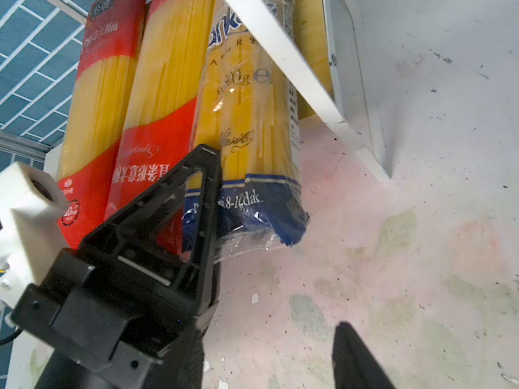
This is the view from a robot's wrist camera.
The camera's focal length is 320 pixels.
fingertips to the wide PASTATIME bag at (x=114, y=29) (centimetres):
15.1 to the left, 4.7 up and 28.4 forward
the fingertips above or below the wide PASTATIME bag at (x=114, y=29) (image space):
below
